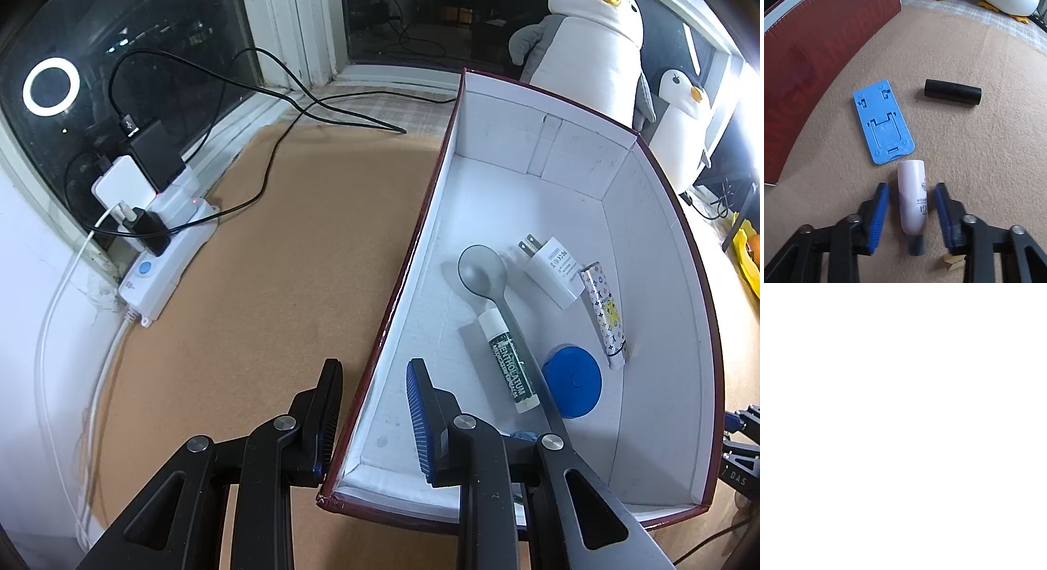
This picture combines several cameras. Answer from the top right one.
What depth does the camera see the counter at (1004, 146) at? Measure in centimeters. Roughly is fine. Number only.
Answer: 13
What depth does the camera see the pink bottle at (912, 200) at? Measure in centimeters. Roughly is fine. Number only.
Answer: 11
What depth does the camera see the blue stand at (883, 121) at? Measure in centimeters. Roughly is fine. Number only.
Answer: 14
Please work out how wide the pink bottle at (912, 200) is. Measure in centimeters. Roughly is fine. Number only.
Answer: 2
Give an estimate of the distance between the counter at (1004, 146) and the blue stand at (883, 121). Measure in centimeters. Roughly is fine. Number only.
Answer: 11
